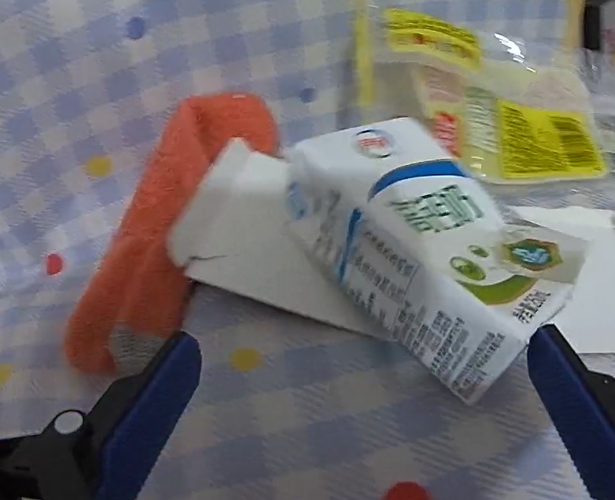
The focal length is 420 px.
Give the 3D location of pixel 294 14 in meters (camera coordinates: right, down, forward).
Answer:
(-0.010, -0.120, 0.190)

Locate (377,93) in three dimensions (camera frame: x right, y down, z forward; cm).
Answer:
(3.2, -7.4, 18.6)

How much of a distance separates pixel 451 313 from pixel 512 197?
0.128m

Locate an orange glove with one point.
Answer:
(161, 239)

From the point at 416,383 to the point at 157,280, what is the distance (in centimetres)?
10.9

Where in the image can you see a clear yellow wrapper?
(507, 110)

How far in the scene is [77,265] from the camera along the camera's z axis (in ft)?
0.737

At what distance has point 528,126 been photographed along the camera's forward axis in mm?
203

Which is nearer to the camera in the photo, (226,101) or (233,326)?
(233,326)

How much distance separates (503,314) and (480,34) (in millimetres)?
202

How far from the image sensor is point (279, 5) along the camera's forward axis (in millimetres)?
184

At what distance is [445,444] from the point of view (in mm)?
123

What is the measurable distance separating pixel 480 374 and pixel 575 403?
36 mm

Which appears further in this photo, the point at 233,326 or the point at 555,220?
the point at 555,220

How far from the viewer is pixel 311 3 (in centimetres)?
18.8

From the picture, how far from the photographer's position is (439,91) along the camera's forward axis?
0.190m

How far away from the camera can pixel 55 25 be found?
149 millimetres

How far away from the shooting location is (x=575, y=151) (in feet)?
0.650
